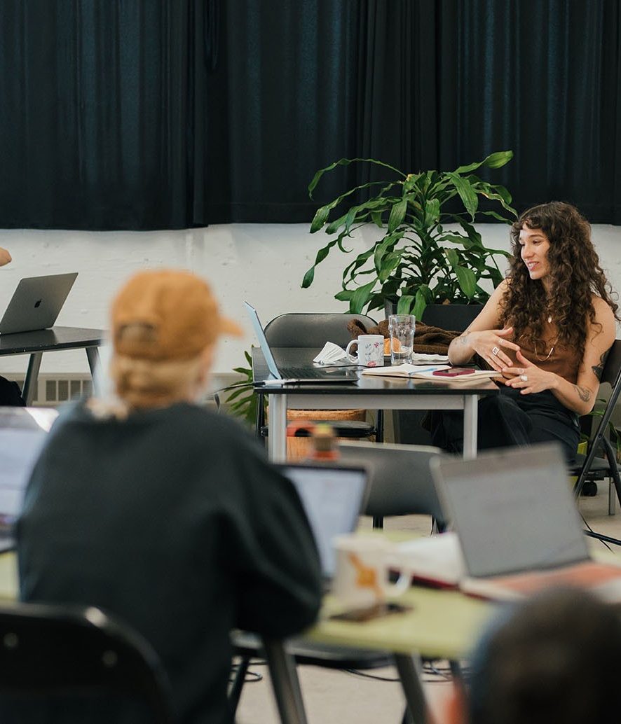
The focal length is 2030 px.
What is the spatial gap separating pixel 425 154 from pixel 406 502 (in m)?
6.34

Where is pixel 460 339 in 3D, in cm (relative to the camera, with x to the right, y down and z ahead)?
(52, -8, 705)

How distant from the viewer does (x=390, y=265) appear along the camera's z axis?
9.24 metres

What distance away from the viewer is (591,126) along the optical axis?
10.7 meters

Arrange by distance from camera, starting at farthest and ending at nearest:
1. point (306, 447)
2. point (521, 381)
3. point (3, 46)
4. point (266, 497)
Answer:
point (3, 46)
point (306, 447)
point (521, 381)
point (266, 497)

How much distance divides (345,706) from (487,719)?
4.03 m

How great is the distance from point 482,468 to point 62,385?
320 inches

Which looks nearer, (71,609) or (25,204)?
(71,609)

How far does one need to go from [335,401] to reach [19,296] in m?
2.50

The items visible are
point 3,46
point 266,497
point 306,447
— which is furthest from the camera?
point 3,46

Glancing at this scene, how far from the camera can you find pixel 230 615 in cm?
288

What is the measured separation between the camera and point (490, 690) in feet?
4.05

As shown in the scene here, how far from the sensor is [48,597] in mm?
2794

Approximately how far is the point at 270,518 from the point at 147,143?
7.98 m

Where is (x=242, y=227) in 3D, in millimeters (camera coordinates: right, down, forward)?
(-364, -727, 10929)

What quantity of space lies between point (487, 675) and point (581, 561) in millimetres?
2026

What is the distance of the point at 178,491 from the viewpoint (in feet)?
9.13

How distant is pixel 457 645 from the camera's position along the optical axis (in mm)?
2739

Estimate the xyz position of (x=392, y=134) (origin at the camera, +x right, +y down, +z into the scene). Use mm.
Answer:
(430, -1188, 10600)

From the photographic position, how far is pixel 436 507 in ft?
14.2

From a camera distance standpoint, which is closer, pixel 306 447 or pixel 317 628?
pixel 317 628

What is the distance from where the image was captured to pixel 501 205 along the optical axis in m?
10.8

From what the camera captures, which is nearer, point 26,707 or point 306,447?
point 26,707
